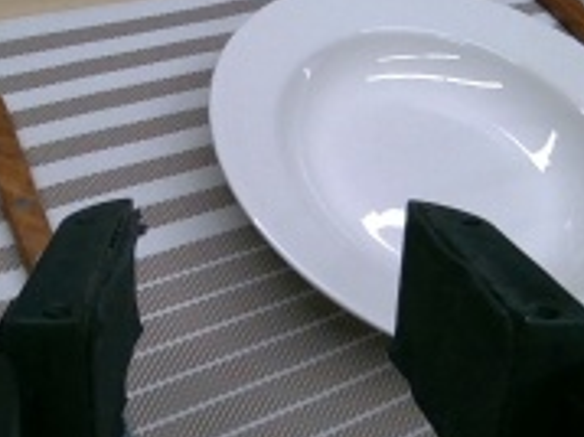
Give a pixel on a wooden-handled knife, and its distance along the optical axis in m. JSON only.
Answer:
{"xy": [11, 177], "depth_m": 0.265}

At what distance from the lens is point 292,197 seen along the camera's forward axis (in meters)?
0.268

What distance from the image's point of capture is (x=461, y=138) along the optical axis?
338 millimetres

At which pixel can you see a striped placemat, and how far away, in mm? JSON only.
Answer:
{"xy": [288, 406], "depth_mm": 247}

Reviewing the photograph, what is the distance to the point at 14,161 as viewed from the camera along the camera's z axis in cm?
27.0

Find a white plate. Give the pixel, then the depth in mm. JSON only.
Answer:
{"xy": [458, 141], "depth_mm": 336}

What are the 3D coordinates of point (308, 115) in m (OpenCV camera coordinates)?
(0.006, -0.045, 0.315)

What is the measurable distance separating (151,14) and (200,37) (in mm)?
29

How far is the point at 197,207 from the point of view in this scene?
0.290m

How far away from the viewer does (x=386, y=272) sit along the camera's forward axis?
268 mm

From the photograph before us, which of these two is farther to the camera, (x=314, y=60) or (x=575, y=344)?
(x=314, y=60)

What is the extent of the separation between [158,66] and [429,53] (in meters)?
0.130

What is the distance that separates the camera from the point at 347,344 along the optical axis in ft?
0.876

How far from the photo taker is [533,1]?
437 millimetres

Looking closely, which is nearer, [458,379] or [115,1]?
[458,379]

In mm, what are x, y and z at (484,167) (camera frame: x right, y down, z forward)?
(85, -23, 330)

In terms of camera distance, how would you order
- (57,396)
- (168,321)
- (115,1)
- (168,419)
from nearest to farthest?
(57,396), (168,419), (168,321), (115,1)

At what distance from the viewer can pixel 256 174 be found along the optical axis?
0.264m

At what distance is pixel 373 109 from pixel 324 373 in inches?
5.24

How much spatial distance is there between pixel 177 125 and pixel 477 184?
0.444ft
